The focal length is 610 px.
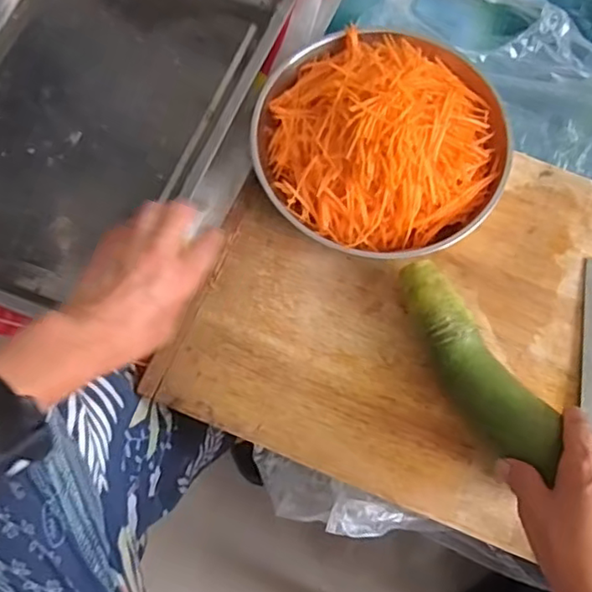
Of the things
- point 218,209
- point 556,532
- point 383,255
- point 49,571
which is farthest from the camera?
point 218,209

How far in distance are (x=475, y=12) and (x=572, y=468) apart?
1.685 ft

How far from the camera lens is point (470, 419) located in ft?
1.663

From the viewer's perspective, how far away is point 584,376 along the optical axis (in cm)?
53.8

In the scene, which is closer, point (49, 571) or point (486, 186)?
point (49, 571)

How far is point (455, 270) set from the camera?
581 mm

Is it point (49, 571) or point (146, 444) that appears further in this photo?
point (146, 444)

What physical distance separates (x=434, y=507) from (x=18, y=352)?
34.9cm

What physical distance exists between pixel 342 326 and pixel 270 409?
3.97 inches

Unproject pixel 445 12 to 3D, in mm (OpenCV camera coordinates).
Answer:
(169, -319, 669)

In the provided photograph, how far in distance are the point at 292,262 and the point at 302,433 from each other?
0.163 m

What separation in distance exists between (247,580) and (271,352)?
89.5cm

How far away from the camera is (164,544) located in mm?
1320

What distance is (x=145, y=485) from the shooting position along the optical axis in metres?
0.567

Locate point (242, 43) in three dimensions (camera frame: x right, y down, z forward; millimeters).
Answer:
(-56, -275, 673)

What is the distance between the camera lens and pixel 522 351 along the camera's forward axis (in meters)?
0.555

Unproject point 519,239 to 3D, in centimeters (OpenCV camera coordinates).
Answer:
(22.2, -5.5, 58.3)

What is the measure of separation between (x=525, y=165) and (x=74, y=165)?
46.7cm

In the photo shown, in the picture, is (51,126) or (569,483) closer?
(569,483)

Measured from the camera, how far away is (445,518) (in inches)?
20.25

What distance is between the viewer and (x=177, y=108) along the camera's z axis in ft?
2.172

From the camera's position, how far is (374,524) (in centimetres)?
52.4

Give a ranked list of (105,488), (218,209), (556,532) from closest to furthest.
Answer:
(556,532), (105,488), (218,209)
